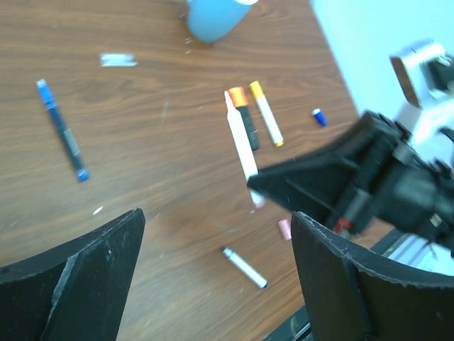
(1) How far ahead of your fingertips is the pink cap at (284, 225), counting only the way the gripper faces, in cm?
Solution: 14.8 cm
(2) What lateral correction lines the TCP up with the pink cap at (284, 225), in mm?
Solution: 93 mm to the right
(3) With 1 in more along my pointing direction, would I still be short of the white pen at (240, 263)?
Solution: Yes
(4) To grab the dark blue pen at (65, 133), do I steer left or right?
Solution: Left
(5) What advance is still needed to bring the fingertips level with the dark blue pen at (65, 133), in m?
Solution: 0.150 m
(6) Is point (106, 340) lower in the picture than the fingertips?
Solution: Yes
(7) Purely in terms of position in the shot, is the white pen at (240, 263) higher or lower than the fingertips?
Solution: Lower
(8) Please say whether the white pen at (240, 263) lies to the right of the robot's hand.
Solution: Yes
